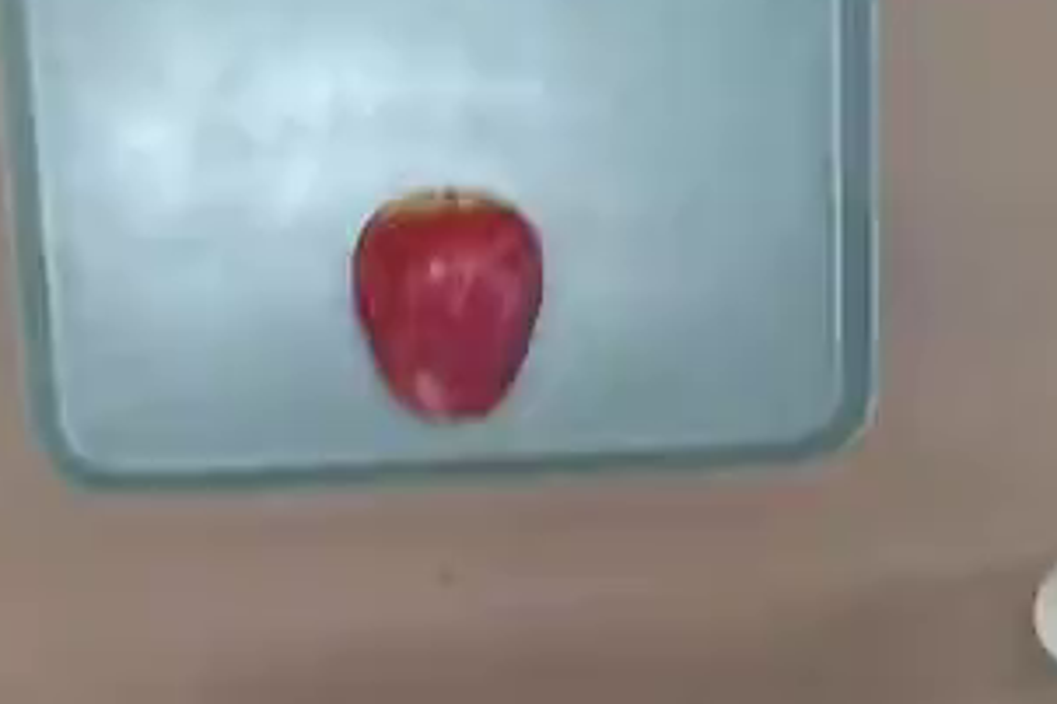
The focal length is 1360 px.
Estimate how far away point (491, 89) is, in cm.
55.2
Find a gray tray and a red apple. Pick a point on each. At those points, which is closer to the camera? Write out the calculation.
Gray tray: at (596, 33), depth: about 54.9 cm
Red apple: at (449, 274), depth: about 48.8 cm
Compare the depths: 48.8 < 54.9
Answer: red apple
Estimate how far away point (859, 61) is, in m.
0.55
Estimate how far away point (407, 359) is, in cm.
50.2
